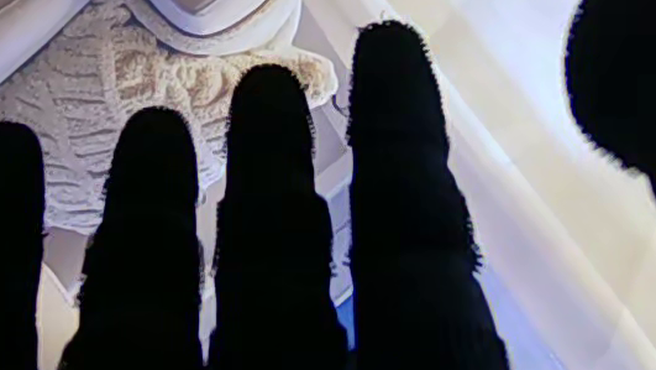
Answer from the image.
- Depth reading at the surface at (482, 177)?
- 19.1 inches.
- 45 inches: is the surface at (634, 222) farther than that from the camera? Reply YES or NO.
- NO.
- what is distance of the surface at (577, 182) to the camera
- 19.7 inches.
